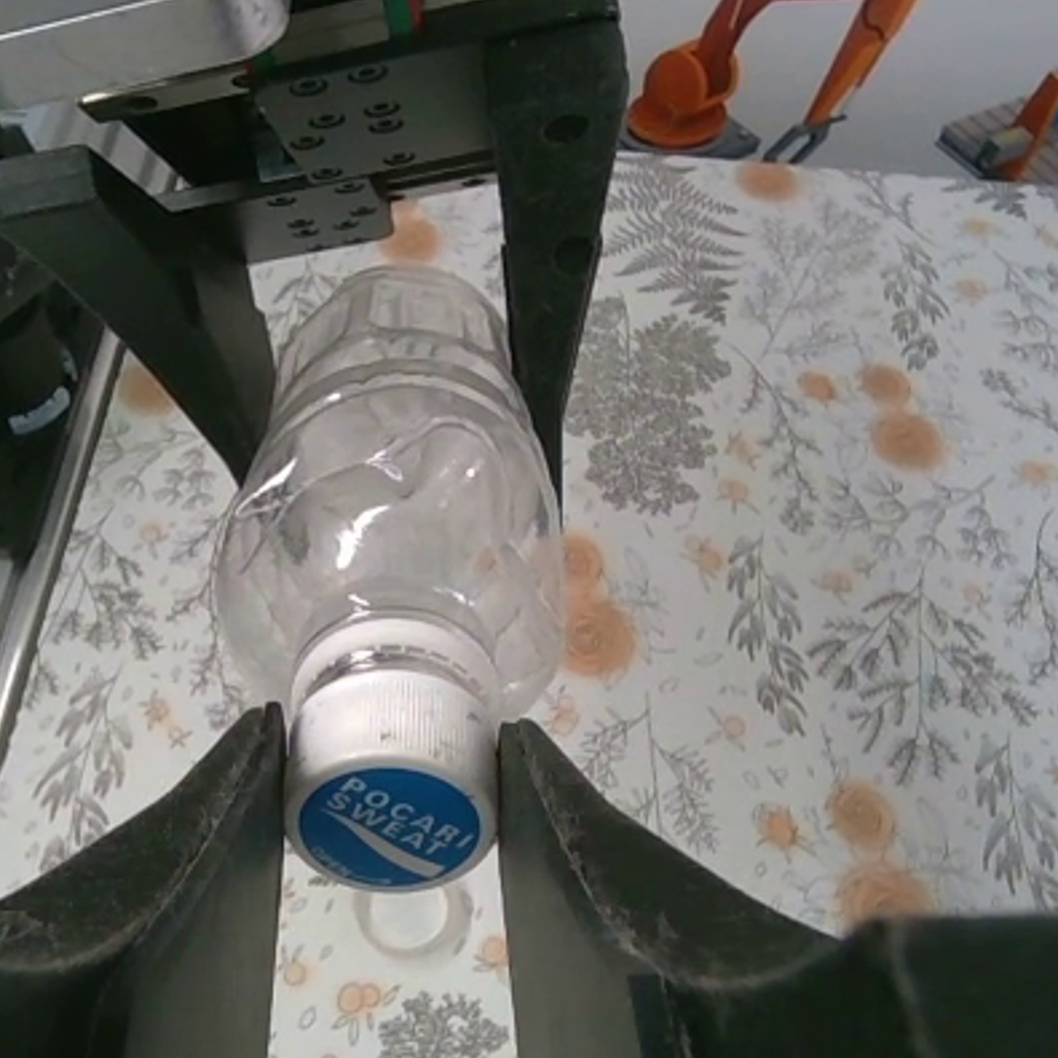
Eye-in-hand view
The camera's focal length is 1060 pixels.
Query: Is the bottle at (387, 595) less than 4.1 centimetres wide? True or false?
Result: false
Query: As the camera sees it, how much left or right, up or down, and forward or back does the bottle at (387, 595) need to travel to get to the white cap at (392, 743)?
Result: right: 0.1 centimetres / down: 1.9 centimetres / back: 3.0 centimetres
